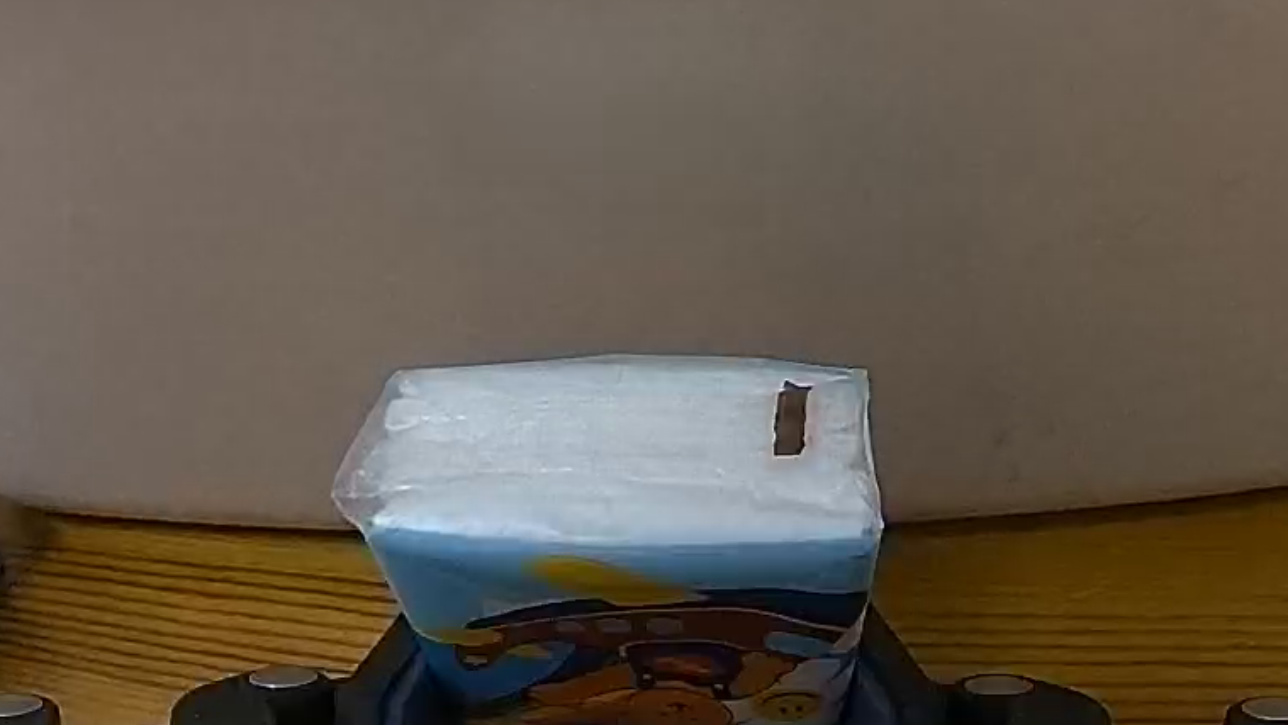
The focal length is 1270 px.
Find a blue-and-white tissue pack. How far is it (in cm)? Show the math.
Location: (623, 549)
Edges: (386, 577), (871, 577)
Size in pixels = 871 - 386 = 485 px
Real size ≈ 4.0 cm
Depth = focal length * real size / size in pixels = 1270 * 4.0 / 485 = 10.5 cm
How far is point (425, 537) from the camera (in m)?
0.101
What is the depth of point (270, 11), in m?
0.123
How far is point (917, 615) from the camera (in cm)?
18.7
